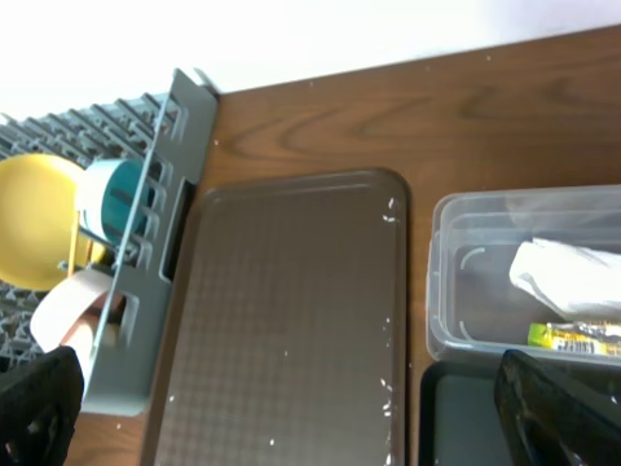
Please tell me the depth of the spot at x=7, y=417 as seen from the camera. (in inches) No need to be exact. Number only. 3
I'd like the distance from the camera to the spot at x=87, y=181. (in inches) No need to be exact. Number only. 20
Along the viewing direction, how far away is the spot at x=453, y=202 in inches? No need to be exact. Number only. 16
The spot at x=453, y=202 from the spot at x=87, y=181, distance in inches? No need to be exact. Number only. 17
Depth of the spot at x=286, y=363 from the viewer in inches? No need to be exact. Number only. 19
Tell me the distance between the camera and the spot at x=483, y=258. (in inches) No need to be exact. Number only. 17
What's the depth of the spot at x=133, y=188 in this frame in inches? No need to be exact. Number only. 22
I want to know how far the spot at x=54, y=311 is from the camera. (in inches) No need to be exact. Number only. 17
